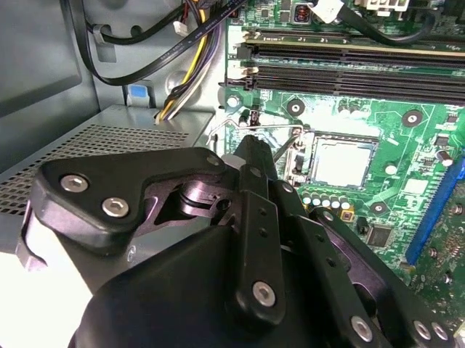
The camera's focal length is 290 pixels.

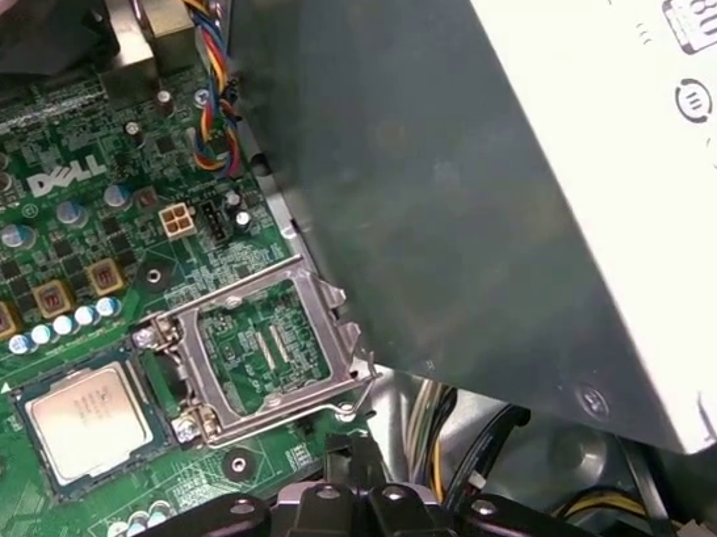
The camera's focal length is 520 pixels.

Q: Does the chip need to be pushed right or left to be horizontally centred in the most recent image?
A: right
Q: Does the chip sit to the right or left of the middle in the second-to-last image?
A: right
